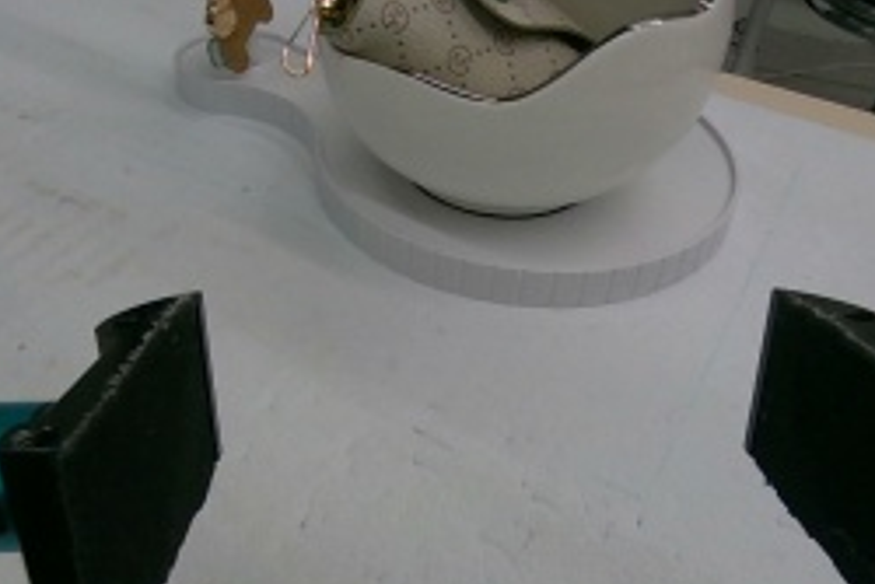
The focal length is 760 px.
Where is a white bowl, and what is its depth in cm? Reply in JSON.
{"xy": [523, 155], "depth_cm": 22.5}
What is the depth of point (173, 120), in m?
0.332
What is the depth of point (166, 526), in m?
0.092
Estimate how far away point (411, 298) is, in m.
0.256
